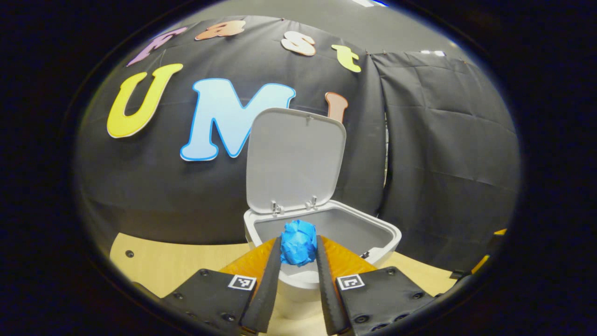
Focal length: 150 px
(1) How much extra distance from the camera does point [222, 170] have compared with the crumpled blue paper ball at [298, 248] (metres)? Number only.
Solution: 0.365
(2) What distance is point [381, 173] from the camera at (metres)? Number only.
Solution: 0.855
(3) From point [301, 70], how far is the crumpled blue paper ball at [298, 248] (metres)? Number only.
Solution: 0.772
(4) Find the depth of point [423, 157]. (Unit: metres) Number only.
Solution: 0.627
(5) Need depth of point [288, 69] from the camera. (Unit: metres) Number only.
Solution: 0.529
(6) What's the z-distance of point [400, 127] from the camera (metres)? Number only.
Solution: 0.762
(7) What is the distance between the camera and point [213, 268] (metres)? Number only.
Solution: 0.337
